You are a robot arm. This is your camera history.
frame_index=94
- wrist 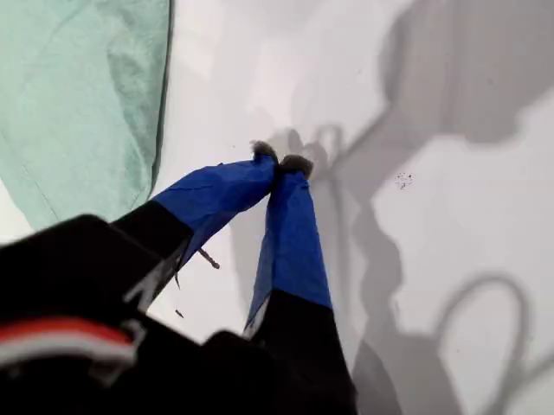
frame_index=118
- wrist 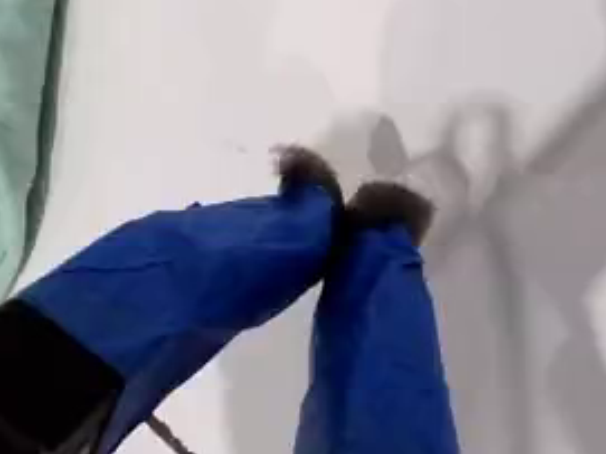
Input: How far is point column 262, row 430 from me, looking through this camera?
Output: 22.5 cm.
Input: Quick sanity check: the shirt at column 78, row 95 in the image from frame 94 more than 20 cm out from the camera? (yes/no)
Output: Yes.
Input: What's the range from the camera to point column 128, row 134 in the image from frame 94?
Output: 25.3 cm.
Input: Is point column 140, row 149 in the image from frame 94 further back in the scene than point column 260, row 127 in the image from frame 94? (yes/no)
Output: Yes.
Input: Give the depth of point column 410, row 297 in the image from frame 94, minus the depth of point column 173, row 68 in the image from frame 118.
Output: -4.5 cm.
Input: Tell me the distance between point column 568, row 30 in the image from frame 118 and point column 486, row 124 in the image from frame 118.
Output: 2.1 cm.
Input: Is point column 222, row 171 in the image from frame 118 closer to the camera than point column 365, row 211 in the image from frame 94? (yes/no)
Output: No.
